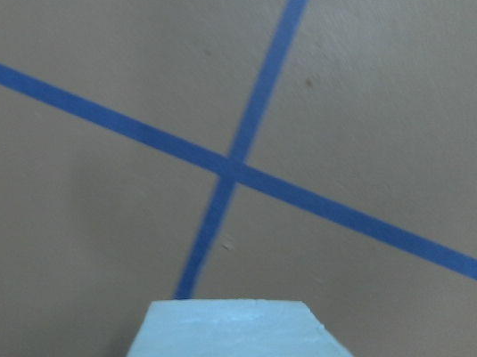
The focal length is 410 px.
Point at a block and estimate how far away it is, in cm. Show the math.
Location: (190, 341)
Opposite edges: (133, 342), (338, 342)
Apparent size = 338 - 133 = 205 px
Actual size ≈ 5.1 cm
Depth = focal length * actual size / apparent size = 410 * 5.1 / 205 = 10.2 cm
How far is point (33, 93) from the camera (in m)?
0.218
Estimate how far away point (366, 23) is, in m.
0.216
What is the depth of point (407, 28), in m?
0.216
